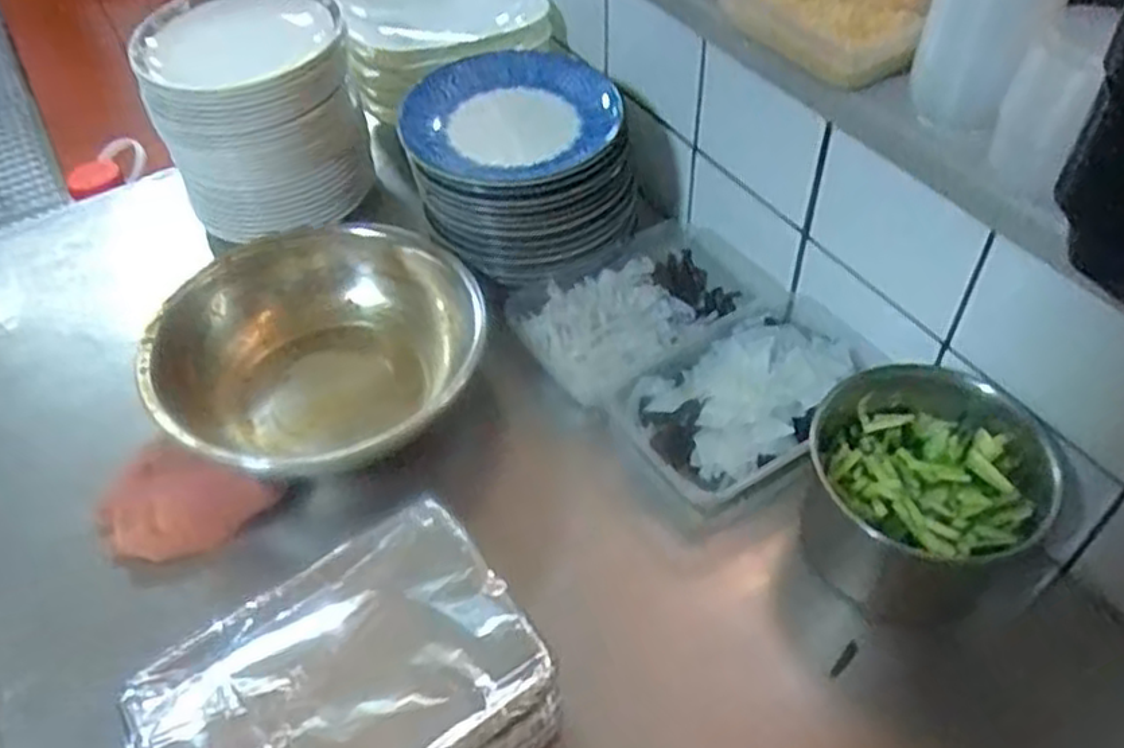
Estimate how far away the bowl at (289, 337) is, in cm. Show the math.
Opposite edges: (138, 350), (484, 350)
True size ≈ 30.1 cm
Size in pixels = 484 - 138 = 346 px
Focal length ≈ 890 px
Depth = focal length × true size / size in pixels = 890 × 30.1 / 346 = 77.4 cm
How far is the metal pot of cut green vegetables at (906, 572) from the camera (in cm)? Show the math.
Opposite edges: (804, 493), (1063, 493)
True size ≈ 18.0 cm
Size in pixels = 1063 - 804 = 259 px
Depth = focal length × true size / size in pixels = 890 × 18.0 / 259 = 61.9 cm
